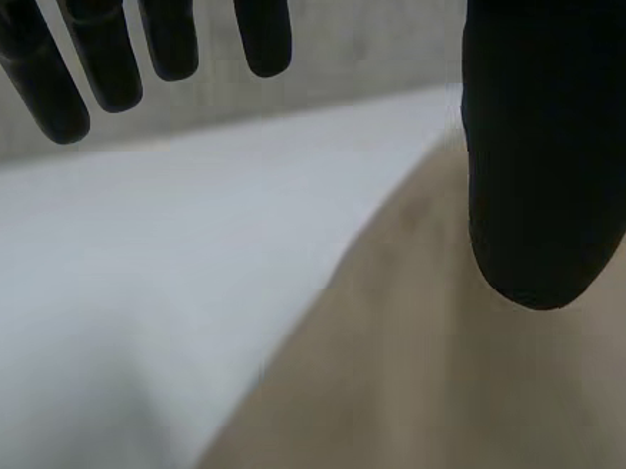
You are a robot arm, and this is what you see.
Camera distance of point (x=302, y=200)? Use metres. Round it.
0.58 metres
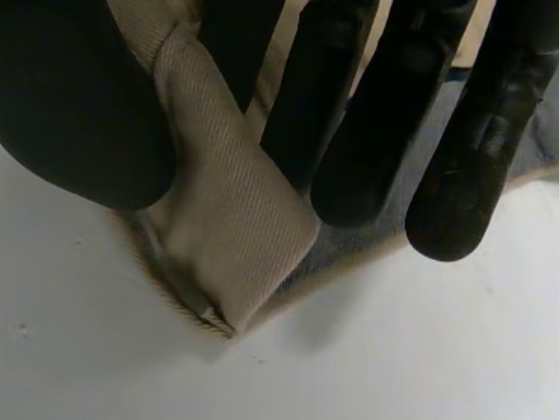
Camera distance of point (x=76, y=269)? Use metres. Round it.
0.14 metres
